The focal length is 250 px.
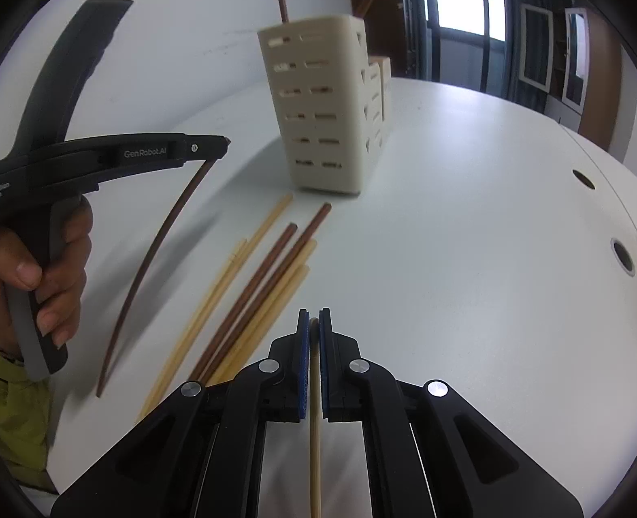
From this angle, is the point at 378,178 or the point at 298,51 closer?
the point at 298,51

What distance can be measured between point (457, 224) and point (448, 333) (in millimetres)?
104

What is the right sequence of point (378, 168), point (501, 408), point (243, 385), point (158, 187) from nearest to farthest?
point (243, 385) → point (501, 408) → point (378, 168) → point (158, 187)

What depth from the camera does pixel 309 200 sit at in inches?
9.30

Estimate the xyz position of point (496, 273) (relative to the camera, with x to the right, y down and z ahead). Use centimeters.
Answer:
(13.8, 1.1, 15.8)

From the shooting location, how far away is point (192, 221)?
0.244 meters

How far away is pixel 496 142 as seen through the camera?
0.300 metres

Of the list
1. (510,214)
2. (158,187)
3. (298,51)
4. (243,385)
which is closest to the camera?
(243,385)

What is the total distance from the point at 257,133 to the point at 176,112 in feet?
1.736

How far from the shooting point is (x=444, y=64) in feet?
6.695

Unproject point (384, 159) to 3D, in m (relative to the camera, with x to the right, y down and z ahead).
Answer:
(0.079, -0.118, 0.274)

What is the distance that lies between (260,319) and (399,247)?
0.115m

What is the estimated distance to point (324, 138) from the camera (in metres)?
0.193

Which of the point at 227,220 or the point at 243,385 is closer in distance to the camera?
the point at 243,385

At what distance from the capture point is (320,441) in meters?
0.108

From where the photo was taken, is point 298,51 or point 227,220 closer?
point 298,51

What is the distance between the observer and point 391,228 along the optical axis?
20.0 cm

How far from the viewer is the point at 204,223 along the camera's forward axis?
0.237 m

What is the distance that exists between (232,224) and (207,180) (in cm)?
12.0

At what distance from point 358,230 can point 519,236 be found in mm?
157

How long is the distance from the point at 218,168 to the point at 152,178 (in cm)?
15.7

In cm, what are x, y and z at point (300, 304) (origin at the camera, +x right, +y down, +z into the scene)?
(-1.2, 3.0, 16.5)

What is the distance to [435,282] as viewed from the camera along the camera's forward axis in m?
0.162
